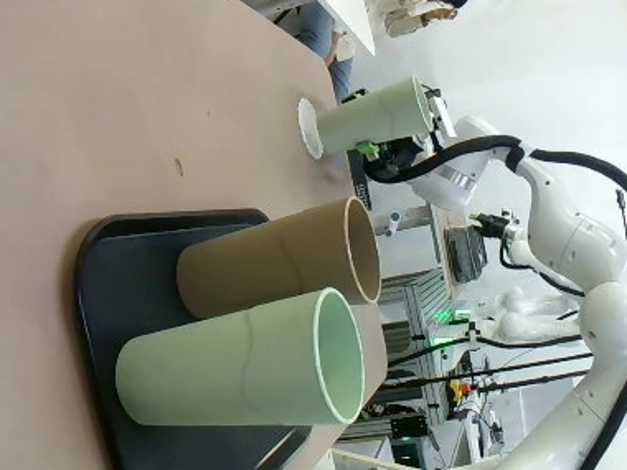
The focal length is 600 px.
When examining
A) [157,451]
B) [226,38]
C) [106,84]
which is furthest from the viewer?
[226,38]

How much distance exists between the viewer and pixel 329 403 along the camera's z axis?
33.1 centimetres

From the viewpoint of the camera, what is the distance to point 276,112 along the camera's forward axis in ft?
2.591

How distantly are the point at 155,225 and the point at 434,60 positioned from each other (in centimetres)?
297.2

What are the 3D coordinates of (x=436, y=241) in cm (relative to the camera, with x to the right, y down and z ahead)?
(43.8, 2.0, 211.0)

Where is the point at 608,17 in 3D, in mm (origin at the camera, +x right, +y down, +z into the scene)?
(1598, -1253, 2909)

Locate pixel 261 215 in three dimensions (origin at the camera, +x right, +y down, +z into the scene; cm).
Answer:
(-5.7, -2.2, 65.0)

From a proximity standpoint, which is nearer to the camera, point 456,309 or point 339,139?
point 339,139

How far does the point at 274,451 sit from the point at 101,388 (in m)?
0.273

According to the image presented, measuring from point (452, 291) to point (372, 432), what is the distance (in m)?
0.686

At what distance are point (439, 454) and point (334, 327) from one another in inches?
94.84

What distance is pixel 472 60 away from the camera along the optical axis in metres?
3.114

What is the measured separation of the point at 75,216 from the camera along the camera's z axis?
39.2 cm

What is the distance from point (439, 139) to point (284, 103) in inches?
11.61

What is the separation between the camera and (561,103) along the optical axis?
9.908 feet

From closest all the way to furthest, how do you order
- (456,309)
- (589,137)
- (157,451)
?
(157,451), (456,309), (589,137)

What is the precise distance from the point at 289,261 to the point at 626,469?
3.804 metres

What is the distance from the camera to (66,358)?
356 mm

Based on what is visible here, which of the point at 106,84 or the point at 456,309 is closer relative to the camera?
the point at 106,84

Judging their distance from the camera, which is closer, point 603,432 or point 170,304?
point 170,304

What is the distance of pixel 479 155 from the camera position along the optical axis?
3.296 feet

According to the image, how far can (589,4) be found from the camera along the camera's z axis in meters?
2.922

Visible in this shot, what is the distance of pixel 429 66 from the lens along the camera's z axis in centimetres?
317.6
